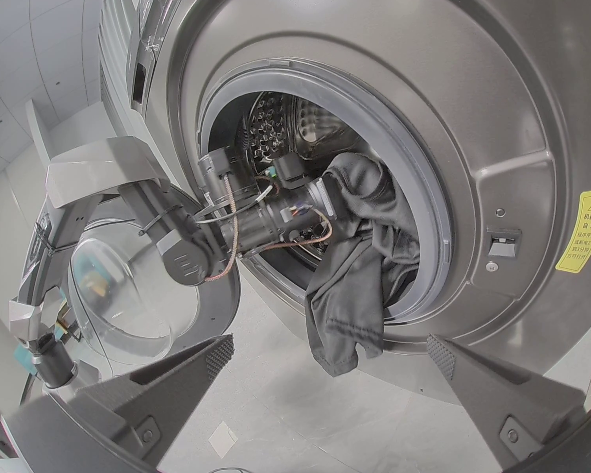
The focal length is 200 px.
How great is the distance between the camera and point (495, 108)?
0.05m

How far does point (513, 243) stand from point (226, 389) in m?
0.83

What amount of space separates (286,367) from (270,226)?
1.836ft

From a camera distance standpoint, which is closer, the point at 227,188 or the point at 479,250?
the point at 479,250

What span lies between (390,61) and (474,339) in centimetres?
24.0

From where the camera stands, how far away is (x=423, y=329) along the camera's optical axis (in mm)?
191

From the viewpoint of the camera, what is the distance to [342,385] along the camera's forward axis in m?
0.46

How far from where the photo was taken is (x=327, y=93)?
10.5 centimetres

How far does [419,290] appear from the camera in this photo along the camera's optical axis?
15.4 cm

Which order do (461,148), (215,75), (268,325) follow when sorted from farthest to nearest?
(268,325) > (215,75) > (461,148)

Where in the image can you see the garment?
(348, 286)

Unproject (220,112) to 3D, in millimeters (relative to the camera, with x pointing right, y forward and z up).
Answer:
(-77, 180, 120)

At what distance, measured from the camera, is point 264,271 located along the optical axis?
15.31 inches

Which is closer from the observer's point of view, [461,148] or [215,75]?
[461,148]

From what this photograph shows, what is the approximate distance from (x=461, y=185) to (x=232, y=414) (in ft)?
2.57

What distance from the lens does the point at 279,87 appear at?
0.12 metres

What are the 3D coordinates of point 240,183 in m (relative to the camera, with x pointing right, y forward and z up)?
(-0.060, 0.219, 0.057)

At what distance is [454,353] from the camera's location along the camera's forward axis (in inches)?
2.41
